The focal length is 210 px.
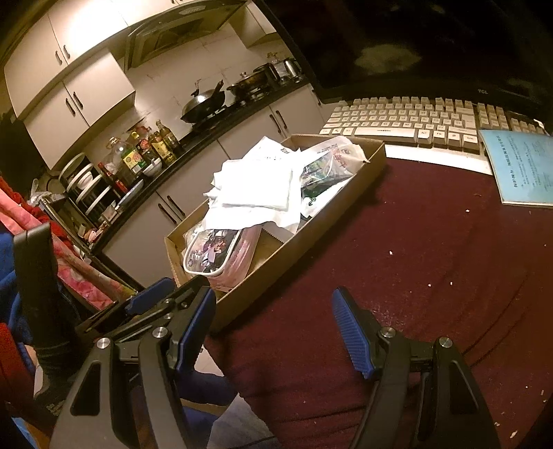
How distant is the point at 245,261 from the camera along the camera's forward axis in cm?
21.6

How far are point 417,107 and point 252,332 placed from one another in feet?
1.276

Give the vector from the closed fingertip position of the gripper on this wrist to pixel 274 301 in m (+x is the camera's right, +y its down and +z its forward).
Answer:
(0.000, 0.026, 0.060)

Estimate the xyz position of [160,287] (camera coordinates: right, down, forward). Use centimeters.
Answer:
(-11.2, 5.3, 18.5)

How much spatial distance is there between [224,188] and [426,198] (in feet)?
0.745

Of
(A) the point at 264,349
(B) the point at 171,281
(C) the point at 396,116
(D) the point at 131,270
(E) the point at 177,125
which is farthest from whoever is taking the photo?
(E) the point at 177,125

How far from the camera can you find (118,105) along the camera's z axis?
0.759 meters

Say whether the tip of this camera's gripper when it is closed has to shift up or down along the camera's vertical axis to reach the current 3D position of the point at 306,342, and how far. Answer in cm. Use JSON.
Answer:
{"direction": "down", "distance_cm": 4.7}

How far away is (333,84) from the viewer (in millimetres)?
344

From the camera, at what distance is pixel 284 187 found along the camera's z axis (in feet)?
0.768

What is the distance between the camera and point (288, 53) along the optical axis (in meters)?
1.410

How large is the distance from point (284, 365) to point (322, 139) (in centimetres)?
31.1

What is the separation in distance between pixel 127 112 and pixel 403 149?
1.461m

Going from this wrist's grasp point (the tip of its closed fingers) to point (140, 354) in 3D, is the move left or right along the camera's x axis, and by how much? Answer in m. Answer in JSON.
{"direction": "left", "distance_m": 0.050}

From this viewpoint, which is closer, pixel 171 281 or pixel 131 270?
pixel 171 281

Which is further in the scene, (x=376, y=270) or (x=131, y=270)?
(x=131, y=270)

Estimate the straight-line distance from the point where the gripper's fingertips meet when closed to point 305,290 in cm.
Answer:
6.3

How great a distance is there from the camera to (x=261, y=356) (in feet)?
0.508

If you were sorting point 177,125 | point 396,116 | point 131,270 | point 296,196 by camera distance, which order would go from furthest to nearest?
point 177,125
point 131,270
point 396,116
point 296,196

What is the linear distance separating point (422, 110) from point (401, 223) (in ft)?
0.738

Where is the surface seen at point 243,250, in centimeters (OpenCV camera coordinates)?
(-3.0, 1.7, 21.5)

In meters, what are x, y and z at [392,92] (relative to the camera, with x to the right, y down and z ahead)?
(0.214, -0.254, 0.276)

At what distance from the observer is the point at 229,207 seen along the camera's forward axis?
9.04 inches

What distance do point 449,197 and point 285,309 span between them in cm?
20.5

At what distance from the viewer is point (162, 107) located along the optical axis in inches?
42.56

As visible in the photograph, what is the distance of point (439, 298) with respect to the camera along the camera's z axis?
117 millimetres

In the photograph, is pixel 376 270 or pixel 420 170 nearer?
pixel 376 270
